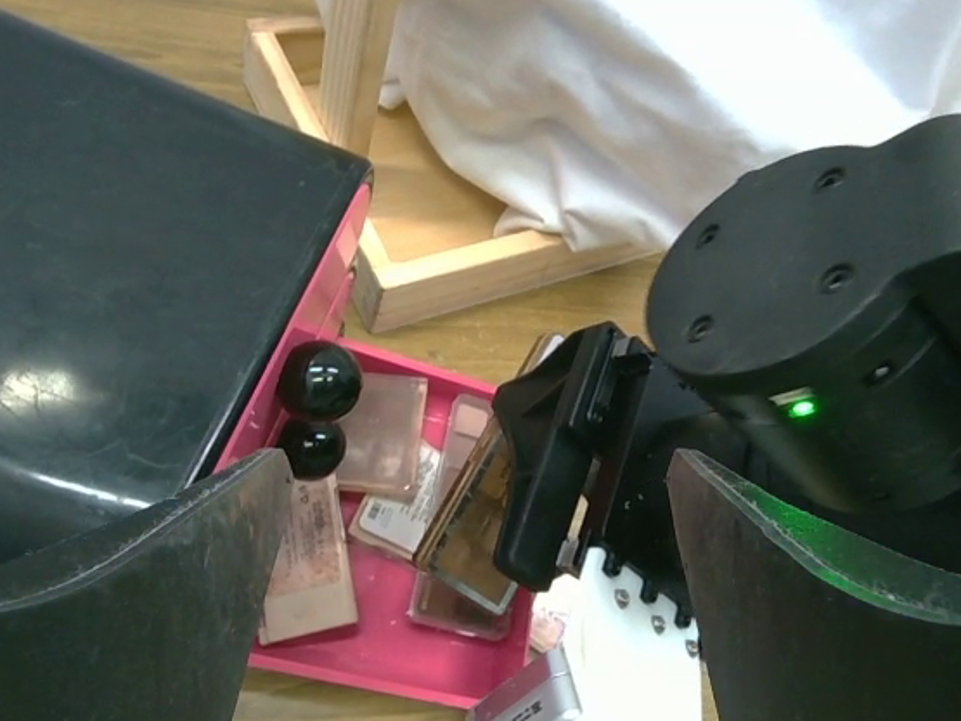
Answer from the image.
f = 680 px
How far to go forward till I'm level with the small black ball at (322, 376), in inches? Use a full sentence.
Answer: Counting only the direction the gripper points, the small black ball at (322, 376) is ahead of the jaw tips by 2.8 in.
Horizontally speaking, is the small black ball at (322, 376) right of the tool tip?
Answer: nope
